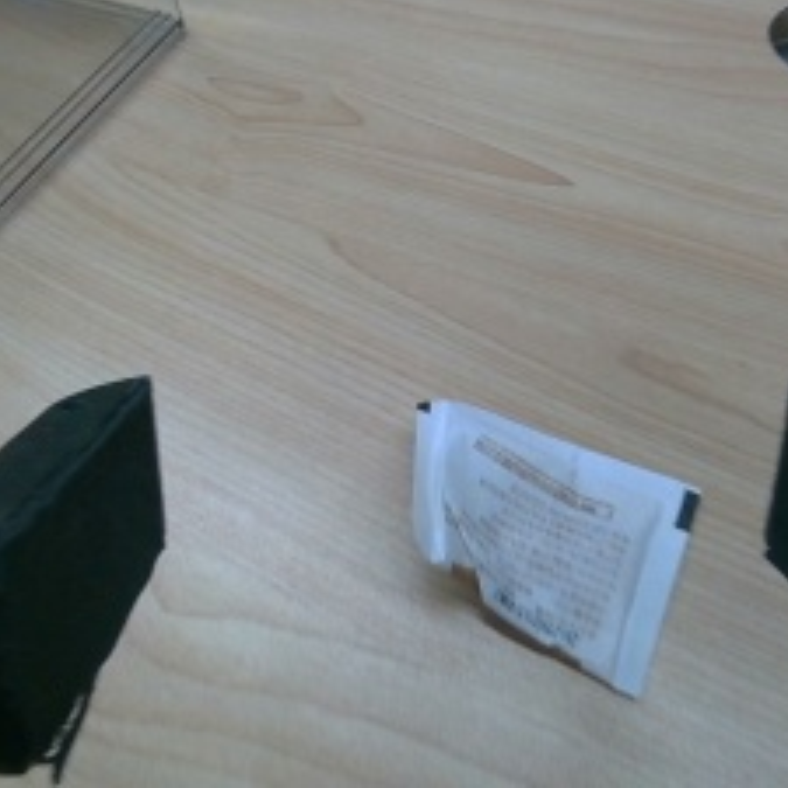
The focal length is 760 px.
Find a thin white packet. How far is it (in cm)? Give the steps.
Location: (562, 569)
Endpoints: (413, 500), (670, 593)
Apparent size = √((670 − 413)² + (593 − 500)²) = 273 px
Physical size ≈ 5.4 cm
Depth = focal length × physical size / apparent size = 760 × 5.4 / 273 = 15.0 cm
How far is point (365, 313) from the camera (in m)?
0.21
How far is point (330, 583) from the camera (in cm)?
17.1
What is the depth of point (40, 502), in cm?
6.8
